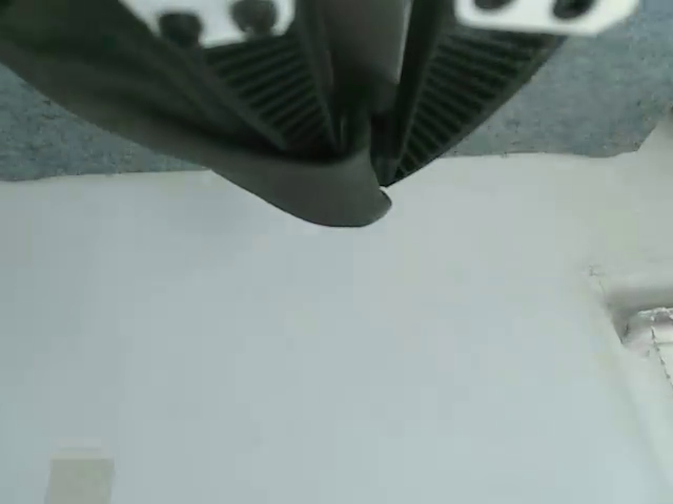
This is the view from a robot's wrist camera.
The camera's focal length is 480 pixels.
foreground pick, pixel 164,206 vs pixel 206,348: pixel 206,348
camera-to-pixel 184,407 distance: 421mm
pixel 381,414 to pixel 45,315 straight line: 347mm
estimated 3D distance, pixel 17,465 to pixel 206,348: 177mm
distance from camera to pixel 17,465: 397mm
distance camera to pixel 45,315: 482mm
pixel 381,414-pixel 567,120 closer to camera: pixel 381,414
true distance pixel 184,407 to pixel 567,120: 475mm
